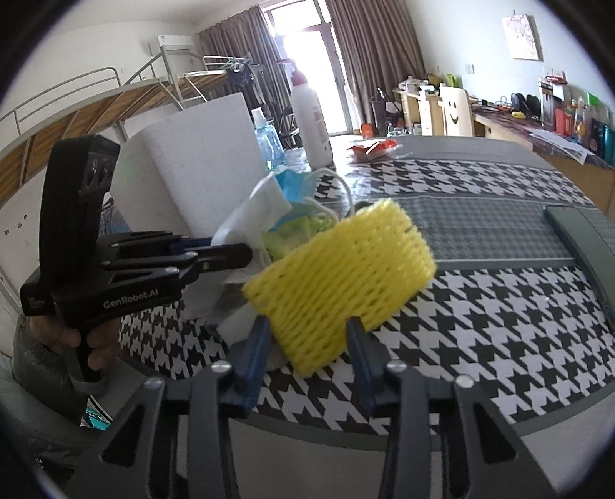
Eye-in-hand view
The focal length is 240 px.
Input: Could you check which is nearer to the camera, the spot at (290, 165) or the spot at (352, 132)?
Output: The spot at (290, 165) is in front.
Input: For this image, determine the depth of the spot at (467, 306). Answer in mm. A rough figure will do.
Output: 129mm or so.
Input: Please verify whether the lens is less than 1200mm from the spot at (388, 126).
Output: no
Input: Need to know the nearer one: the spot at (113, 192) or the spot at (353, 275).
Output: The spot at (353, 275) is the nearer one.
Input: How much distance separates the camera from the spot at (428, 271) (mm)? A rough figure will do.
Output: Around 140mm.
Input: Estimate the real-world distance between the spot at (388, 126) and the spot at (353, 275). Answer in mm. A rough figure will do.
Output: They're about 3002mm apart.
